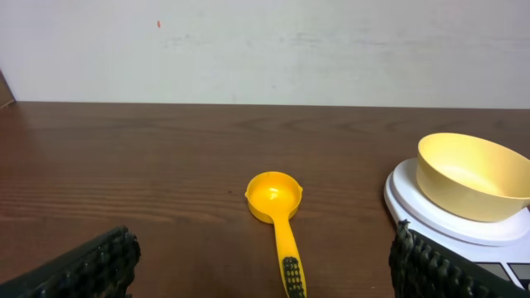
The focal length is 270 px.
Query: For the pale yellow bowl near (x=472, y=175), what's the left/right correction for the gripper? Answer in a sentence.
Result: Relative to the jaws, the side-to-side position of the pale yellow bowl is 252 millimetres to the right.
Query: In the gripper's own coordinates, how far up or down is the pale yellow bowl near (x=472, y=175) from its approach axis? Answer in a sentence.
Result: The up/down offset of the pale yellow bowl near (x=472, y=175) from the tool axis, in the gripper frame, is 101 millimetres down.
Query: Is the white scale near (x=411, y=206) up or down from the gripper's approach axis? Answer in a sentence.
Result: In the gripper's own frame, pointing straight at the white scale near (x=411, y=206) requires the gripper to move down.
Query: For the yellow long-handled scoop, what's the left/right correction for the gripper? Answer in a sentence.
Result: Relative to the jaws, the side-to-side position of the yellow long-handled scoop is 14 millimetres to the right.
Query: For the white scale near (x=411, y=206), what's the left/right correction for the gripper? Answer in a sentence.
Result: Relative to the jaws, the side-to-side position of the white scale is 158 millimetres to the right.
